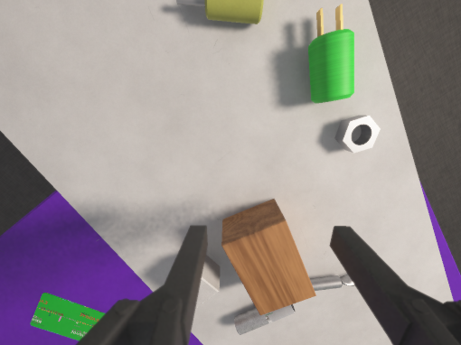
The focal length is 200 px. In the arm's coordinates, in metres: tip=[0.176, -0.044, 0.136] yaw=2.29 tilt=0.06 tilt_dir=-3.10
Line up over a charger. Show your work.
Charger: at (332, 61)
Where the gripper would land: (253, 188)
Error right in the image ~ 0.045 m
Error up in the image ~ 0.097 m
Image right, in the arm's axes = (cos(yaw), sin(yaw)) = (cos(2.29), sin(2.29)) = (-0.659, 0.752)
Image up, in the arm's axes = (-sin(yaw), cos(yaw)) = (-0.752, -0.659)
Move = error right * image right + error up * image up = 0.045 * (-0.659, 0.752) + 0.097 * (-0.752, -0.659) = (-0.103, -0.030) m
New position = tip + move = (0.176, -0.044) + (-0.103, -0.030) = (0.073, -0.074) m
Distance to move = sqrt((-0.103)**2 + (-0.030)**2) = 0.107 m
Lined up already (within 0.02 m)? 0.107 >= 0.02, so no
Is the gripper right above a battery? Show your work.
Battery: at (257, 321)
Where the gripper would land: (253, 188)
Error right in the image ~ 0.007 m
Error up in the image ~ -0.144 m
Image right, in the arm's axes = (cos(yaw), sin(yaw)) = (cos(2.29), sin(2.29)) = (-0.659, 0.752)
Image up, in the arm's axes = (-sin(yaw), cos(yaw)) = (-0.752, -0.659)
Move = error right * image right + error up * image up = 0.007 * (-0.659, 0.752) + (-0.144) * (-0.752, -0.659) = (0.104, 0.100) m
New position = tip + move = (0.176, -0.044) + (0.104, 0.100) = (0.280, 0.056) m
Distance to move = sqrt(0.104**2 + 0.100**2) = 0.144 m
Lined up (within 0.02 m)? 0.144 >= 0.02, so no
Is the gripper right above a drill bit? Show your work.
Drill bit: at (331, 282)
Where the gripper would land: (253, 188)
Error right in the image ~ 0.084 m
Error up in the image ~ -0.101 m
Image right, in the arm's axes = (cos(yaw), sin(yaw)) = (cos(2.29), sin(2.29)) = (-0.659, 0.752)
Image up, in the arm's axes = (-sin(yaw), cos(yaw)) = (-0.752, -0.659)
Move = error right * image right + error up * image up = 0.084 * (-0.659, 0.752) + (-0.101) * (-0.752, -0.659) = (0.021, 0.130) m
New position = tip + move = (0.176, -0.044) + (0.021, 0.130) = (0.197, 0.086) m
Distance to move = sqrt(0.021**2 + 0.130**2) = 0.132 m
Lined up (within 0.02 m)? 0.132 >= 0.02, so no
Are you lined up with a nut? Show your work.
Nut: at (364, 136)
Where the gripper would land: (253, 188)
Error right in the image ~ 0.090 m
Error up in the image ~ 0.046 m
Image right, in the arm's axes = (cos(yaw), sin(yaw)) = (cos(2.29), sin(2.29)) = (-0.659, 0.752)
Image up, in the arm's axes = (-sin(yaw), cos(yaw)) = (-0.752, -0.659)
Move = error right * image right + error up * image up = 0.090 * (-0.659, 0.752) + 0.046 * (-0.752, -0.659) = (-0.094, 0.037) m
New position = tip + move = (0.176, -0.044) + (-0.094, 0.037) = (0.082, -0.007) m
Distance to move = sqrt((-0.094)**2 + 0.037**2) = 0.101 m
Lined up (within 0.02 m)? 0.101 >= 0.02, so no
